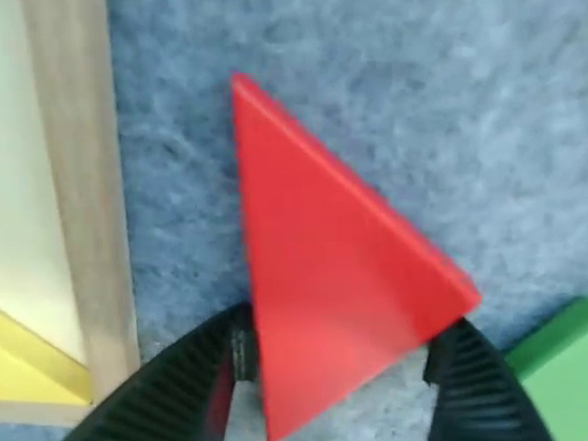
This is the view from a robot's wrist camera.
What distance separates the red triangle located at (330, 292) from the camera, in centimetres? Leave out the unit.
9.9
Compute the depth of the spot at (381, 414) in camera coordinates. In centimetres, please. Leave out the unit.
13.2
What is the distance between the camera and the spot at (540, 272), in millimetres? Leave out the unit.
107
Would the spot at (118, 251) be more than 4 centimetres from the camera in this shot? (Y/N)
Y
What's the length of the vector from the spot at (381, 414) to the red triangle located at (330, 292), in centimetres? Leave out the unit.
5.3
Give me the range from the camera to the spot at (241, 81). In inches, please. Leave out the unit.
3.2
